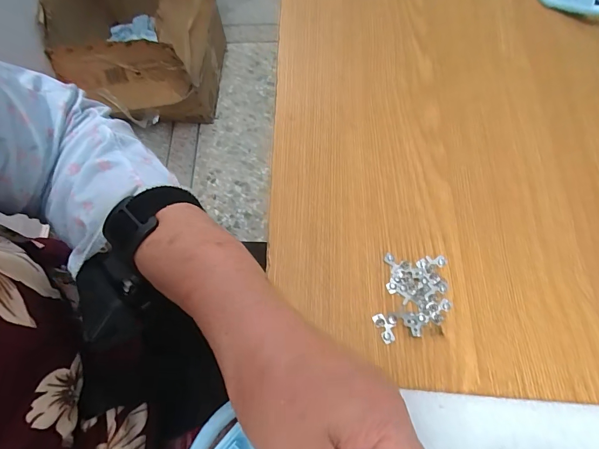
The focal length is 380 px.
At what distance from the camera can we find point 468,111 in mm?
353

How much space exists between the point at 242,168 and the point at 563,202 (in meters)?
1.03

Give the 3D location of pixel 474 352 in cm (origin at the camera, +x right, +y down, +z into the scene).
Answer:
(12.5, 9.1, 26.9)

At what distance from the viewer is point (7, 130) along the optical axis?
235 mm

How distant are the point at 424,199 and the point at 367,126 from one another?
3.35 inches

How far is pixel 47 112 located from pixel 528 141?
38.9 centimetres

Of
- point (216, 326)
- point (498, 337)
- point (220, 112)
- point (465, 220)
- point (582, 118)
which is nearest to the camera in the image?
point (216, 326)

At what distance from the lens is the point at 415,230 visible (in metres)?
0.30

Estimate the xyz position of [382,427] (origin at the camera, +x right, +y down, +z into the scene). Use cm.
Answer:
(3.7, 9.1, 16.9)

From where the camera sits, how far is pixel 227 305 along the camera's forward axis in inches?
7.39

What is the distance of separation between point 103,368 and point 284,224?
0.19 metres

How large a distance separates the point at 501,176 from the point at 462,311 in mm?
127

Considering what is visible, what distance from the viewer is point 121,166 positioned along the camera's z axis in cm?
25.3

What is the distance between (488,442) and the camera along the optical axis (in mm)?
239

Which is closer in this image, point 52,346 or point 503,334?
point 52,346

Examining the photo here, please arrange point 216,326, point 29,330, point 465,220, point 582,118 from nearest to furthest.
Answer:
point 216,326 < point 29,330 < point 465,220 < point 582,118

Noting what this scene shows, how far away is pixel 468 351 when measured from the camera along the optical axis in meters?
0.27

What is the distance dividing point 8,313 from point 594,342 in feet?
1.27

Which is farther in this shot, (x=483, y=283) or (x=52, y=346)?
(x=483, y=283)

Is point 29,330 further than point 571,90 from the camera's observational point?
No

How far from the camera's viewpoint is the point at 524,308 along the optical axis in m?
0.28

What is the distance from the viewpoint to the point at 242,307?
0.19 meters

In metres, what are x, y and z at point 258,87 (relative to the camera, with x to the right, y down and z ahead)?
(-0.156, -0.517, 1.426)
